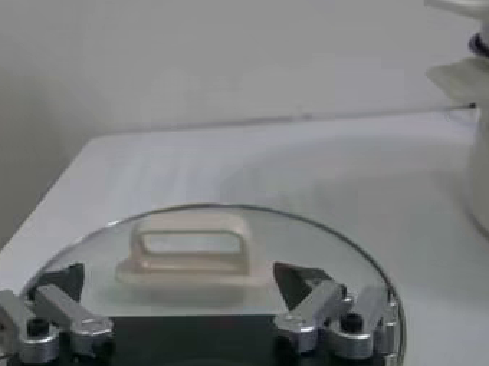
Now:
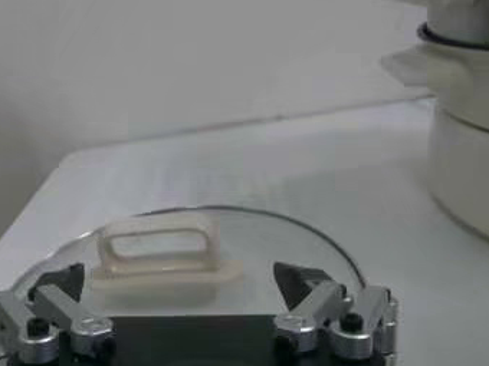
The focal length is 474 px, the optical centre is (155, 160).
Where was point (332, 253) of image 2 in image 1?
[364, 263]
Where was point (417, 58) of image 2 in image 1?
[469, 73]
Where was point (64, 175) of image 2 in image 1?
[88, 161]
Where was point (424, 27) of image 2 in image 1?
[477, 41]
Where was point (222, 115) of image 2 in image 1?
[249, 111]
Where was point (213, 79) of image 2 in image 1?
[244, 74]
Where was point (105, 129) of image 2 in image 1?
[131, 117]
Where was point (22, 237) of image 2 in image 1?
[46, 221]
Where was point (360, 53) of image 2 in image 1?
[396, 59]
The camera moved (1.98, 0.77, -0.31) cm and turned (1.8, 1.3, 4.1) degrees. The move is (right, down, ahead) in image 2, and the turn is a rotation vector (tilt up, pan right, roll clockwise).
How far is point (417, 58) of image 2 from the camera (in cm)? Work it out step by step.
Same point in image 1: (469, 73)
Lens distortion: small
Without the rotation = (469, 73) rotated by (-1.8, -1.3, -4.1) degrees = (446, 68)
Disparity in x = 446 − 417 = 29 px
Pixels from centre = 446 − 155 = 291 px
Depth = (focal length × move right − pixels from centre × move ahead) ÷ disparity = (474 × 1.98 − 291 × (-0.31)) ÷ 29 = (938.52 − (-90.21)) ÷ 29 = 1028.73 ÷ 29 = 35.5 cm
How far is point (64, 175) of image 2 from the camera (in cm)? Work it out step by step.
Same point in image 1: (88, 161)
Lens distortion: small
Without the rotation = (88, 161) rotated by (-1.8, -1.3, -4.1) degrees = (78, 181)
Disparity in x = 78 − 64 = 14 px
Pixels from centre = 78 − 155 = -77 px
Depth = (focal length × move right − pixels from centre × move ahead) ÷ disparity = (474 × 1.98 − (-77) × (-0.31)) ÷ 14 = (938.52 − 23.87) ÷ 14 = 914.65 ÷ 14 = 65.3 cm
